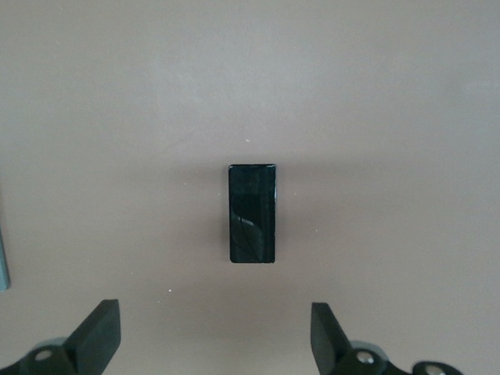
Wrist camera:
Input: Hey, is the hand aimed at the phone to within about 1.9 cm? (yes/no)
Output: No.
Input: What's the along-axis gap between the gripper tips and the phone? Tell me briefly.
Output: Looking down the gripper's axis, the fingertips are behind the phone by 34.0 cm.
